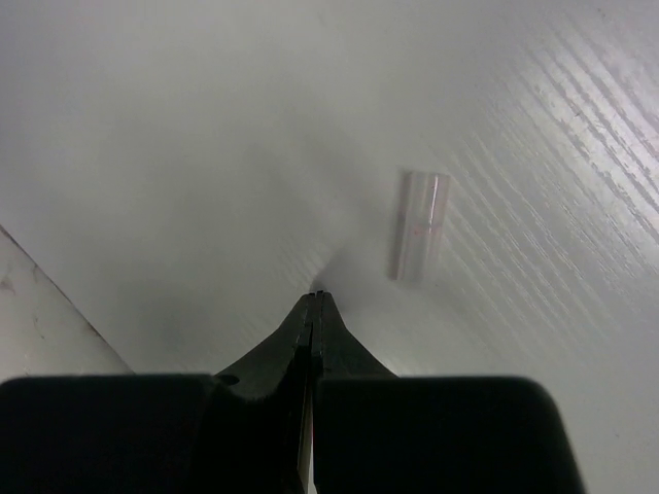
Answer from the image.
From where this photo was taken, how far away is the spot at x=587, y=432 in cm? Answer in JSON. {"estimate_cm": 14.6}
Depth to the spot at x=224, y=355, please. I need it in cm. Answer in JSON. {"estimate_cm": 16.5}
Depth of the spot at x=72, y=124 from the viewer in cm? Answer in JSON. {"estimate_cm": 15.4}
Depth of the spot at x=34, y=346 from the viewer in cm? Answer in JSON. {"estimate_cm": 17.6}
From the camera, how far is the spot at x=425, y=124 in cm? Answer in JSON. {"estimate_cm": 13.2}
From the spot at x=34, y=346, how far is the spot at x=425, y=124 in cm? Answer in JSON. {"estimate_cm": 18.7}
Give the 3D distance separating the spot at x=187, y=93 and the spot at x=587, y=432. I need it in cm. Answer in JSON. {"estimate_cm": 18.8}
